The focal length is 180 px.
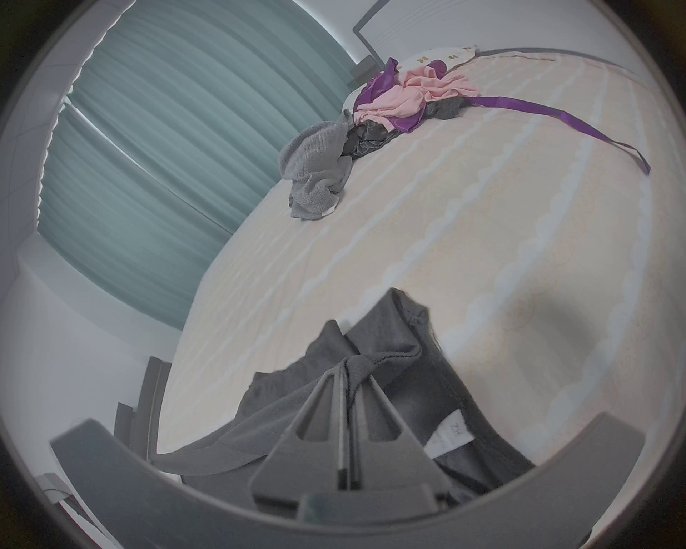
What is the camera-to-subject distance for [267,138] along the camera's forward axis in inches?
44.49

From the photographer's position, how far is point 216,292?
23.31 inches

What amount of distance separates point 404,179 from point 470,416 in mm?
250

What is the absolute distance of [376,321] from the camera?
0.129 meters

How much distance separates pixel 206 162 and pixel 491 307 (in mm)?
1723

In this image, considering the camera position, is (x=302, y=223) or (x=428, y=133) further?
(x=302, y=223)

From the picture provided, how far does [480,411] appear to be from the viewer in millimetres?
72

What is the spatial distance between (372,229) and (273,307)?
0.589 ft

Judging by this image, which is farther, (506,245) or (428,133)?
(428,133)

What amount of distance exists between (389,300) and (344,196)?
0.757 feet

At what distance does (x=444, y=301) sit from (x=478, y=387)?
6.1cm

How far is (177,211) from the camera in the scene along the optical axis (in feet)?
3.893

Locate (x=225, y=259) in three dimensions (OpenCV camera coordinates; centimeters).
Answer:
(-59.3, -7.7, 84.1)

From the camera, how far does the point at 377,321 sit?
0.421 feet

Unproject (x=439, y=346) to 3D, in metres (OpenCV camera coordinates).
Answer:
(0.063, 0.047, 0.107)

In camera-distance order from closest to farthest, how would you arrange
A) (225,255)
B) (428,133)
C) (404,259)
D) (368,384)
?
(368,384)
(404,259)
(428,133)
(225,255)

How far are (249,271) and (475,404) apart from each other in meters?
0.474

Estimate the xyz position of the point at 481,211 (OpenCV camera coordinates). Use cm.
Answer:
(11.9, -5.4, 13.0)

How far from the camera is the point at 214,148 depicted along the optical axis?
103.2cm

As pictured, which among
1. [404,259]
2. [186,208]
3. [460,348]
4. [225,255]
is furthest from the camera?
[186,208]

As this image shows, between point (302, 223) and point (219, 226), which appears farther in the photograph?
point (219, 226)

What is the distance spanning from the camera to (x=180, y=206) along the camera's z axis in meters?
1.179

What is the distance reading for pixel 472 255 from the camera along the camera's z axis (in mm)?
121
